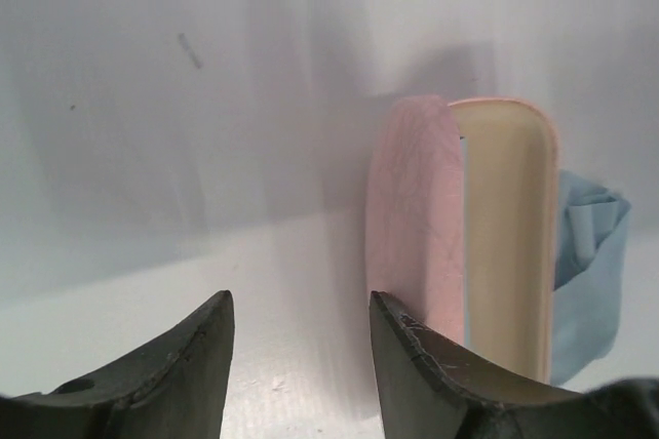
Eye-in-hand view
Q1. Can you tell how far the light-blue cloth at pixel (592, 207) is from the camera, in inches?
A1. 8.7 inches

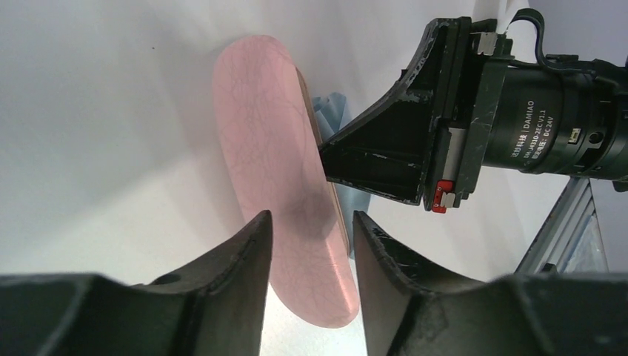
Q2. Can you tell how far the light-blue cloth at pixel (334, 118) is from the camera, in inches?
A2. 9.6 inches

